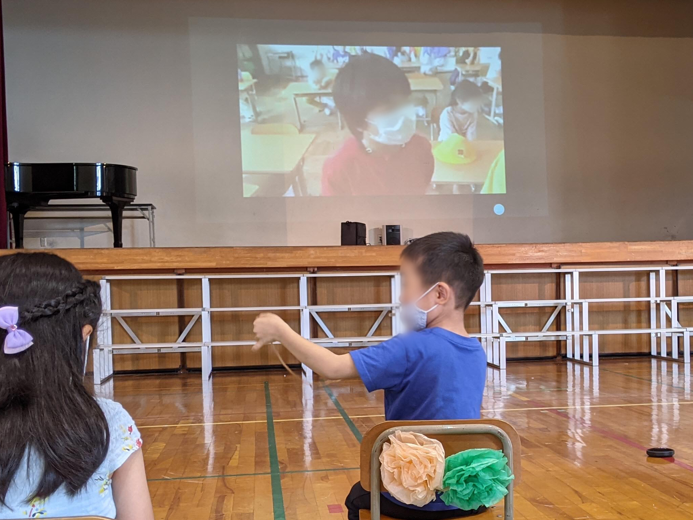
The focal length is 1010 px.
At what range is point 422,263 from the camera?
2.28m

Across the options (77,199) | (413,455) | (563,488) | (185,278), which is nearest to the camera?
(413,455)

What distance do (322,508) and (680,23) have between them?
1017 centimetres

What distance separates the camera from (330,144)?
11.6 metres

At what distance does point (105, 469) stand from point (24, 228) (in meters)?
10.1

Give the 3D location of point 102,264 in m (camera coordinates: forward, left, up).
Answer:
(8.25, 1.89, -0.04)

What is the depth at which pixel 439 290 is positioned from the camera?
2.27 meters

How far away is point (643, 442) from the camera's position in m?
4.71

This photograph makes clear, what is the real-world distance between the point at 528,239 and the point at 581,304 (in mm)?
3127

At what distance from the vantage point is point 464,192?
1177 centimetres

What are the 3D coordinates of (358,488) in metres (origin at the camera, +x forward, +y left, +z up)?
(2.33, -0.03, -0.53)

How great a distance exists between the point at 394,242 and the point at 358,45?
2.89m

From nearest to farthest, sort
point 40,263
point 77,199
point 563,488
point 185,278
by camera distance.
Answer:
1. point 40,263
2. point 563,488
3. point 185,278
4. point 77,199

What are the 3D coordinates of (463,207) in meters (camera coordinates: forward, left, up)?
(11.78, -1.36, 0.61)

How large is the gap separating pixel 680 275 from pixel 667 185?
3.26 meters

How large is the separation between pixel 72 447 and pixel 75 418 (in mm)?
41

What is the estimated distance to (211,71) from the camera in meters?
11.6

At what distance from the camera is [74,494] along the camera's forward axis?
1462 millimetres

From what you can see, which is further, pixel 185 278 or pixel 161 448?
pixel 185 278

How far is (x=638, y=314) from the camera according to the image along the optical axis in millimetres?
9143

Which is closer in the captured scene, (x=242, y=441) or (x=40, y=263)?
(x=40, y=263)

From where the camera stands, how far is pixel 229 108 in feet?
38.1
